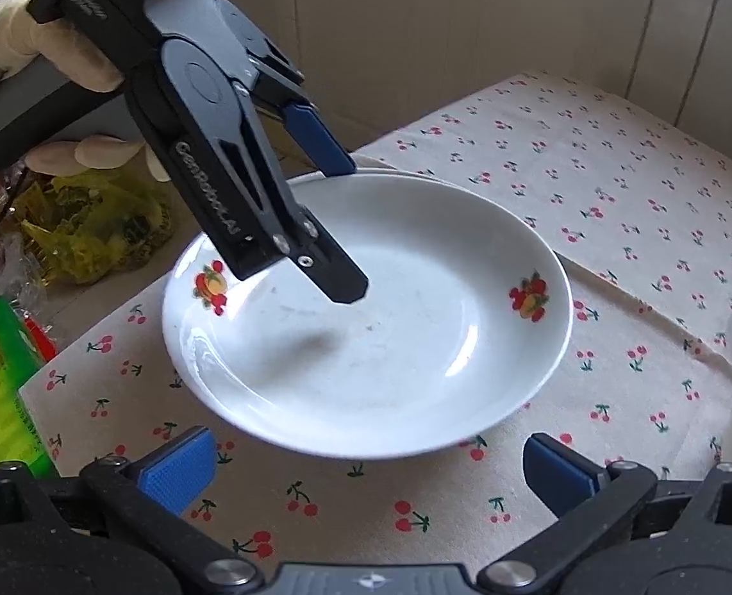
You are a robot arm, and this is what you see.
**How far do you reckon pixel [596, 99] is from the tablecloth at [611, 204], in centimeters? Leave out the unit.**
19.2

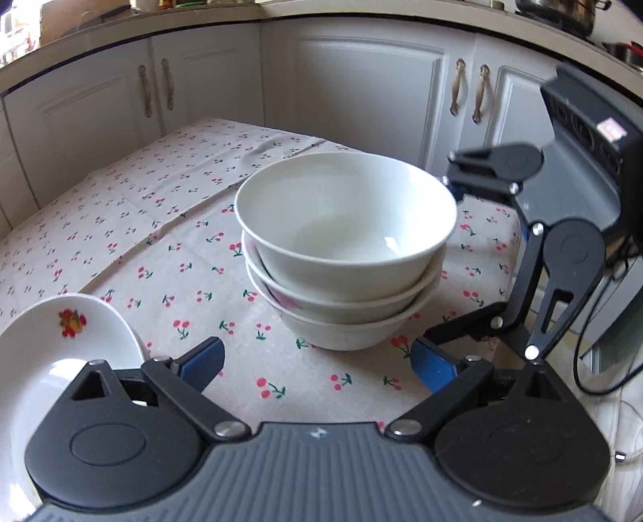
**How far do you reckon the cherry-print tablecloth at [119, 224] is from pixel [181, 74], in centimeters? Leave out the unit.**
57.3

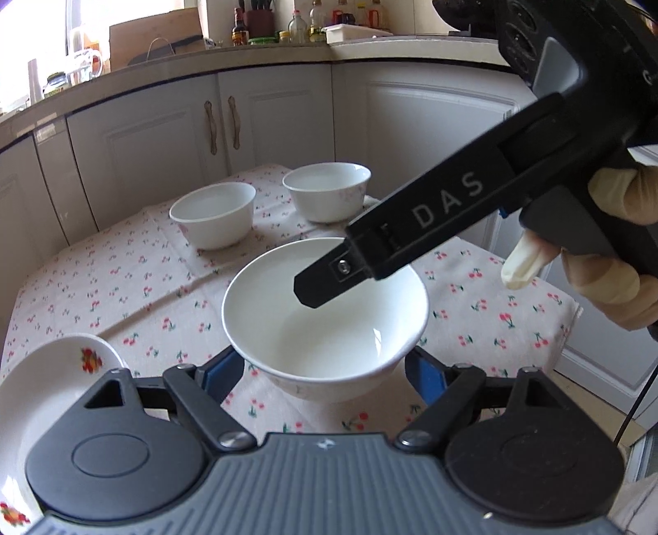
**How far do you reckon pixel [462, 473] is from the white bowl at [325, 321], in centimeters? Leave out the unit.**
14.3

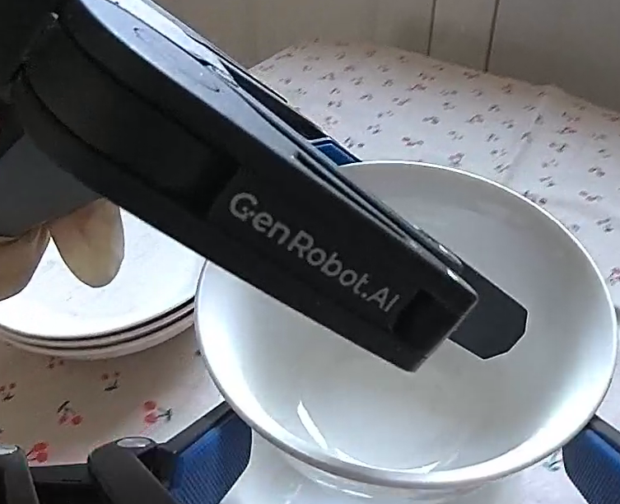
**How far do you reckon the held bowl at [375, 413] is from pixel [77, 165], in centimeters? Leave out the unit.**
11.7

